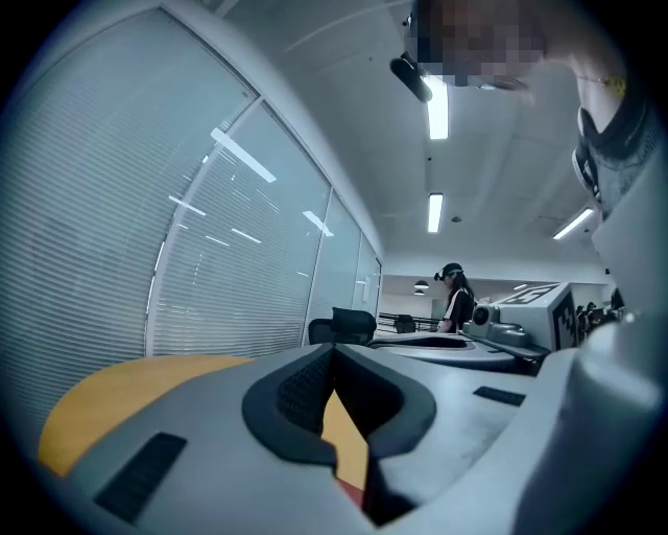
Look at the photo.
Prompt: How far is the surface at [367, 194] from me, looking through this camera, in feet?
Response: 9.8

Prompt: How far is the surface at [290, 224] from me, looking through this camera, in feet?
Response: 3.9

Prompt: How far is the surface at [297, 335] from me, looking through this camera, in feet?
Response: 4.3

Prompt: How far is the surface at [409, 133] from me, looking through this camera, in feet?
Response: 6.3

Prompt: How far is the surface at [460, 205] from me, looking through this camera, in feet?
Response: 9.5

